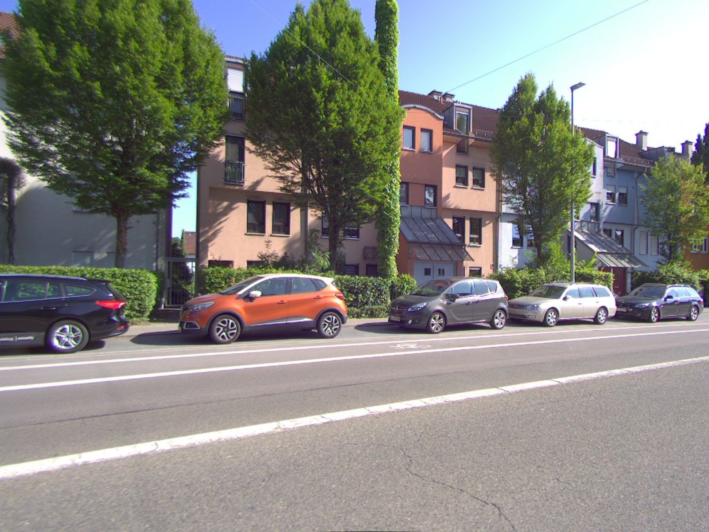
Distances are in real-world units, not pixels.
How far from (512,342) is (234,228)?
542 inches

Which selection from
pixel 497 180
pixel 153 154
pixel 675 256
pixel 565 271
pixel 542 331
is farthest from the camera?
pixel 675 256

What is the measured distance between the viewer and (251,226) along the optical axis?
793 inches

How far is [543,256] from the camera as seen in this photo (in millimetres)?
21087

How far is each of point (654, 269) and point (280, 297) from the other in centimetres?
2360

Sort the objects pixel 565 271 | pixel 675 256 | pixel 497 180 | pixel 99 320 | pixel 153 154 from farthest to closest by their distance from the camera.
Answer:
pixel 675 256, pixel 497 180, pixel 565 271, pixel 153 154, pixel 99 320

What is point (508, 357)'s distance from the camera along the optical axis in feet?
25.1

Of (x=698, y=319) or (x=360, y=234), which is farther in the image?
(x=360, y=234)

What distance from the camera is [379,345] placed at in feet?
30.7

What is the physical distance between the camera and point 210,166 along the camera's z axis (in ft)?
63.0

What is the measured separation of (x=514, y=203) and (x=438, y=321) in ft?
35.8

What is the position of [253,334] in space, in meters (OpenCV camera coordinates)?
(-2.55, 1.66, 11.19)

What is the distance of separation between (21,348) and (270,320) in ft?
15.8

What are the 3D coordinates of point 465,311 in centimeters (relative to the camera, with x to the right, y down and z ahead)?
(338, 134, 1307)

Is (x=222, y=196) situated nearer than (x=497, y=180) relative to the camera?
Yes

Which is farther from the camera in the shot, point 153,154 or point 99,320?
point 153,154

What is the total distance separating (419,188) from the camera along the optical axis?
22070mm

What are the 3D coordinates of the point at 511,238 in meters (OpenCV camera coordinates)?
(10.71, -1.78, 29.29)

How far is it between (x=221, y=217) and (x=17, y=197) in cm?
720

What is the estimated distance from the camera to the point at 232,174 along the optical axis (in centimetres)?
1968

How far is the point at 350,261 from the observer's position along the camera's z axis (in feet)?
71.8

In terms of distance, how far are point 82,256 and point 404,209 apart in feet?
45.8

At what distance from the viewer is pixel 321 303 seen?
11088mm
